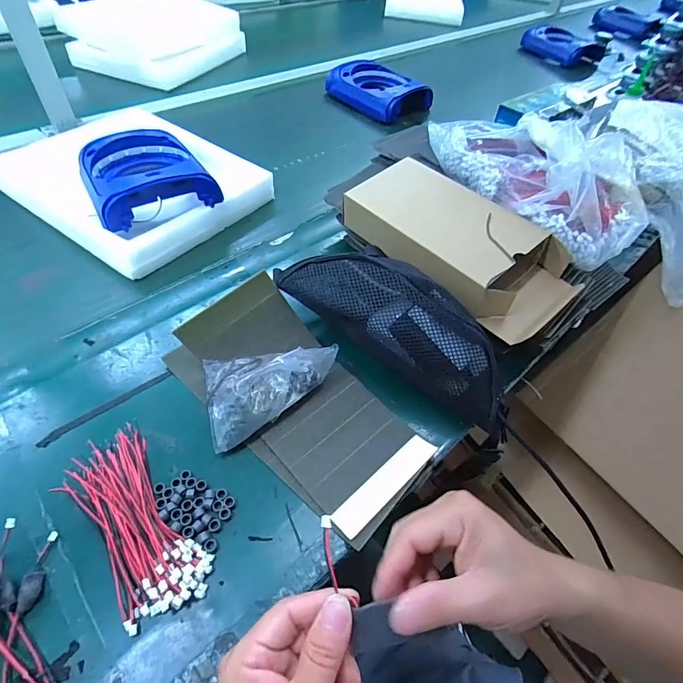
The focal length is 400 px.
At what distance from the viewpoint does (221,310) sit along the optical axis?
449 millimetres

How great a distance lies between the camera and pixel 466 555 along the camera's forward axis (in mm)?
242

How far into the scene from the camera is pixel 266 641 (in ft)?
0.74

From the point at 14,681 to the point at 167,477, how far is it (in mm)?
161

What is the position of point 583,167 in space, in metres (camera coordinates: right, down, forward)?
(0.258, -0.186, 0.431)

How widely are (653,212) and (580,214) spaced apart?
304 millimetres

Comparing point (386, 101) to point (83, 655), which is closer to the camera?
point (83, 655)

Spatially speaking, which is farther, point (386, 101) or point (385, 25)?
point (385, 25)

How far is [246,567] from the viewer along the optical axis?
341mm

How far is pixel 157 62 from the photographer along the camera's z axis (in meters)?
0.94

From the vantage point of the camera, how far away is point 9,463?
15.06 inches

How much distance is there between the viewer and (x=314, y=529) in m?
0.36

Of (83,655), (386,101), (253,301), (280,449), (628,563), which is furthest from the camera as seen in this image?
(386,101)

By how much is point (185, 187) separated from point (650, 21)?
1503 mm

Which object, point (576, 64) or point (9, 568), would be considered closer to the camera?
point (9, 568)

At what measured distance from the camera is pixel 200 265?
1.880 feet

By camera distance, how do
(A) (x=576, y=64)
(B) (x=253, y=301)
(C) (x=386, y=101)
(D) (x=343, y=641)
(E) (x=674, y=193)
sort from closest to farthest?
(D) (x=343, y=641)
(B) (x=253, y=301)
(E) (x=674, y=193)
(C) (x=386, y=101)
(A) (x=576, y=64)

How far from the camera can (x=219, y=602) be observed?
0.32m

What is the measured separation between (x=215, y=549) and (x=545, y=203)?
0.50m

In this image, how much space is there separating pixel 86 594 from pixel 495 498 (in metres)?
0.68

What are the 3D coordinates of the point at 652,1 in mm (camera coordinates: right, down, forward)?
(1197, -1309, 1554)

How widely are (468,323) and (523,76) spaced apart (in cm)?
120.8

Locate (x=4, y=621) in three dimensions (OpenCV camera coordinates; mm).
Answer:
(-252, 209, 301)
